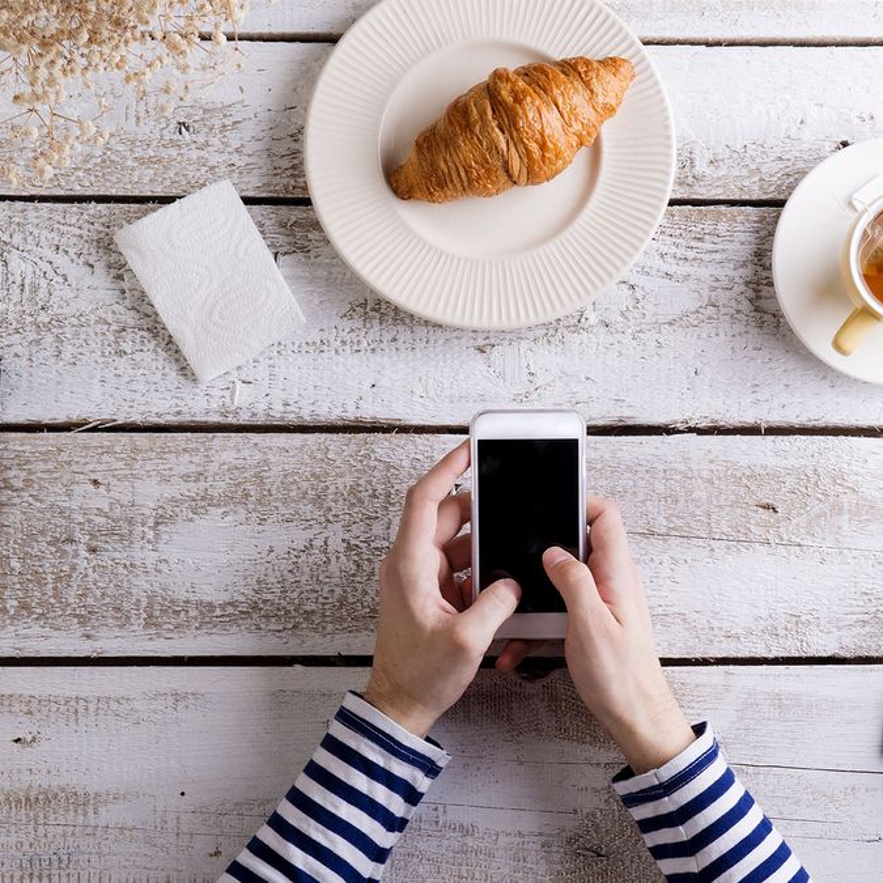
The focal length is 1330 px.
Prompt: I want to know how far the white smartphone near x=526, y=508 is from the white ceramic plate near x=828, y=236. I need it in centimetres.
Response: 25.6 centimeters

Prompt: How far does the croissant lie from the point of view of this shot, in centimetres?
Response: 76.7 centimeters

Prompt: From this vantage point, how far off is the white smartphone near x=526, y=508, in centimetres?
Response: 76.0 centimeters

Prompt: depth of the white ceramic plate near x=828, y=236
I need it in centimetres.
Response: 82.5 centimeters

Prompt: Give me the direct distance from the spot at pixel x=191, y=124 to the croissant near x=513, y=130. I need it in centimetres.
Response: 21.7 centimeters

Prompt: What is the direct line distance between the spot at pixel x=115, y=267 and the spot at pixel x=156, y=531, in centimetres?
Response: 16.7 centimeters

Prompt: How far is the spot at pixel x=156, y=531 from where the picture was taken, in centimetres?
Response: 82.9 centimeters

